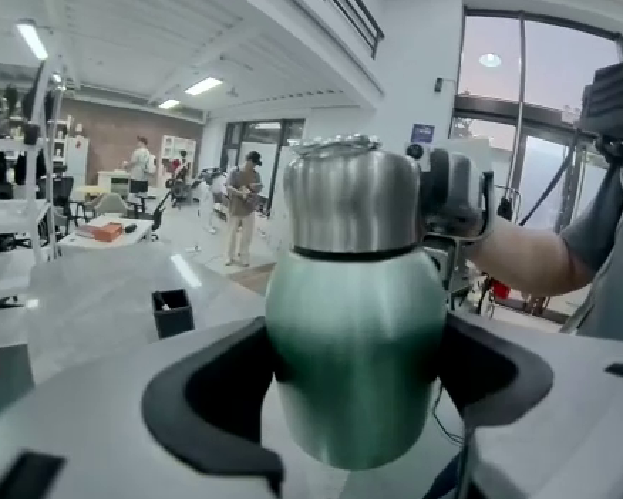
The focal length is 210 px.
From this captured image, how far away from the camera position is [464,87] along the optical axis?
1.98 m

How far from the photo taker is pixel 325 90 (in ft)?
9.76

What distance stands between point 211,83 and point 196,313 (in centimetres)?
330.5

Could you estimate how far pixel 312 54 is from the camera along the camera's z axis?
156.9cm

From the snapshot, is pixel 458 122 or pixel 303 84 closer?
pixel 458 122

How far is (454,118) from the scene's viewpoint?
87.11 inches

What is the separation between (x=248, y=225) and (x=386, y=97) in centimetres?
282.9

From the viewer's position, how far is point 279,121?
421.7cm

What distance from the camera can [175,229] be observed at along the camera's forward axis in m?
4.03

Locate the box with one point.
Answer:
(169, 309)

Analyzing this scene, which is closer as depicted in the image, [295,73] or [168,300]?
[168,300]

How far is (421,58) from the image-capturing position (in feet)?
6.70

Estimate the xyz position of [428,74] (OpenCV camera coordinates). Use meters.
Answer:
(1.540, -2.401, 2.052)

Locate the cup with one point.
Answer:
[356,344]

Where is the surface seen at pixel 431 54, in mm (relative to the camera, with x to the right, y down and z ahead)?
(1594, -2734, 1943)

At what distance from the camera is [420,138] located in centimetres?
234.7

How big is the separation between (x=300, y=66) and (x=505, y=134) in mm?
2953

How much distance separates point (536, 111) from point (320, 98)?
3.39 m
